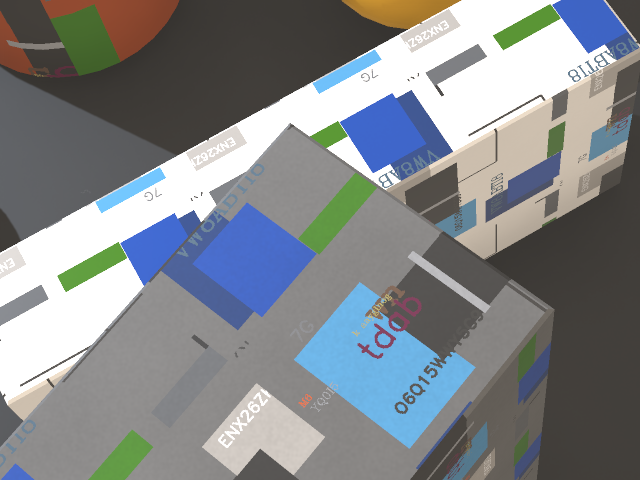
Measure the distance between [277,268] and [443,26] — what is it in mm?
165

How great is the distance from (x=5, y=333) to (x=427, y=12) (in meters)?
0.170

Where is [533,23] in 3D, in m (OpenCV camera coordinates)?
(0.057, -0.058, 0.414)

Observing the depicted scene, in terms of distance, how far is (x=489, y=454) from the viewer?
297 millimetres

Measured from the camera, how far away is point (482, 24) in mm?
416

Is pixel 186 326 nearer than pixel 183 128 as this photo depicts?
Yes

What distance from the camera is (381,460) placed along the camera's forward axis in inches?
10.03

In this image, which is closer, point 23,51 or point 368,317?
point 368,317

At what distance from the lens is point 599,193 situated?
1.590 feet

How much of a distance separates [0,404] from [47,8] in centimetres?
12.4

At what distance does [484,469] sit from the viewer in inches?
11.90

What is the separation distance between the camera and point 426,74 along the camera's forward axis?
0.412m

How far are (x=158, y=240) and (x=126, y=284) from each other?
0.014 meters

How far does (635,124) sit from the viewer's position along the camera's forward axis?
1.622ft

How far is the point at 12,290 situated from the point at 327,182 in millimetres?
151

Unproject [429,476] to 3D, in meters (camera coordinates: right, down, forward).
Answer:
(0.019, 0.040, 0.261)

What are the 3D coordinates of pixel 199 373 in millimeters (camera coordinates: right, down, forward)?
(-21, 23, 264)

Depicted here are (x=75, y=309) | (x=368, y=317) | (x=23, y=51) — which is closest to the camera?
(x=368, y=317)

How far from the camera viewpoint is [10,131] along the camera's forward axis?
517 millimetres

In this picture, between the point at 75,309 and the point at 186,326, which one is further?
the point at 75,309

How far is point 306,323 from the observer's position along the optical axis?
0.265 m

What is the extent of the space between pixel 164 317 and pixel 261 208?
26mm

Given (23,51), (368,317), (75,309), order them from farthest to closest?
(23,51) > (75,309) > (368,317)
